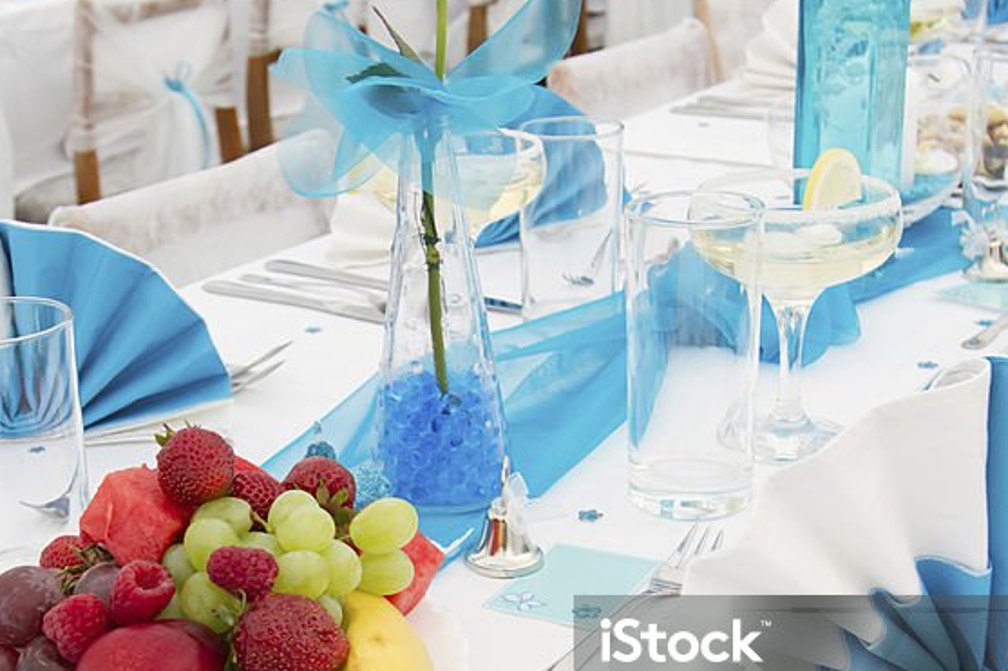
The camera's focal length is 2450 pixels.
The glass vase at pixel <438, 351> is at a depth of 101.6 cm.
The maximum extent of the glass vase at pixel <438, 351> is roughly 15.1 cm.
